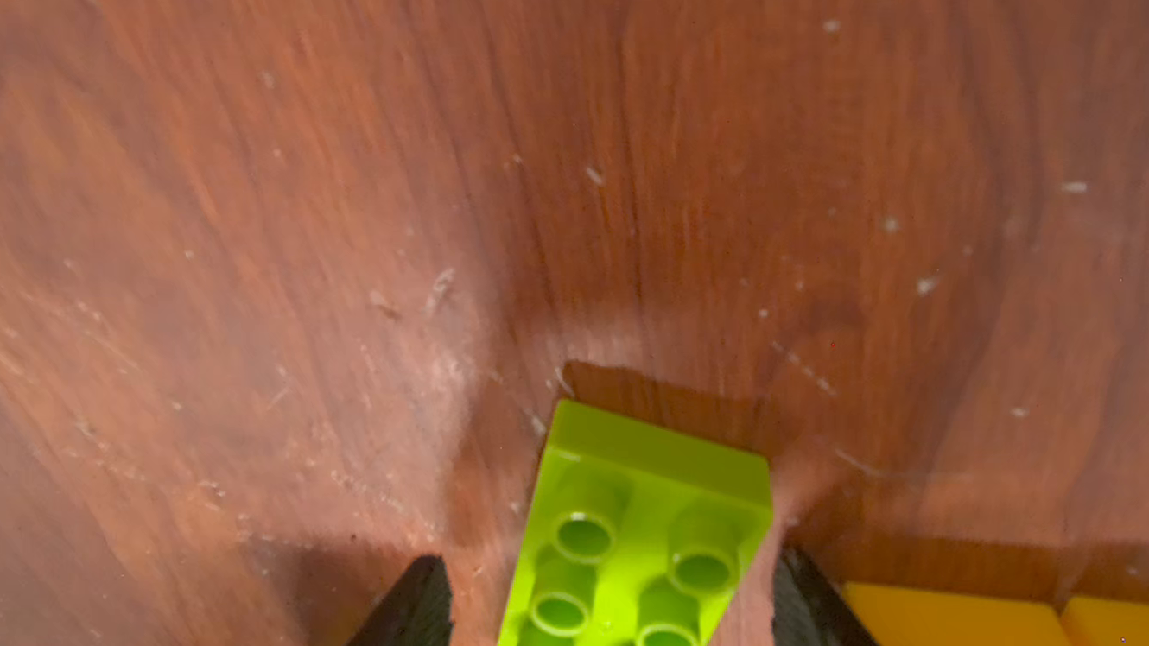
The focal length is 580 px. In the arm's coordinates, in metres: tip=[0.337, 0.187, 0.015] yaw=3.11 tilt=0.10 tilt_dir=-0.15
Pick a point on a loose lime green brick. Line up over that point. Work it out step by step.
Loose lime green brick: at (637, 586)
Spot straight below the gripper: (622, 593)
Gap right in the image: about 0.003 m
Gap up in the image: about 0.012 m
Image right, in the arm's axes = (cos(yaw), sin(yaw)) = (cos(3.11), sin(3.11)) = (-1.000, 0.032)
Image up, in the arm's axes = (-sin(yaw), cos(yaw)) = (-0.032, -1.000)
Move = gap right * image right + gap up * image up = 0.003 * (-1.000, 0.032) + 0.012 * (-0.032, -1.000) = (-0.003, -0.012) m
Goal = tip + move = (0.337, 0.187) + (-0.003, -0.012) = (0.334, 0.175) m
Length of the move = sqrt((-0.003)^2 + (-0.012)^2) = 0.012 m
Lined up to begin with (within 0.02 m)? 0.012 < 0.02, so yes
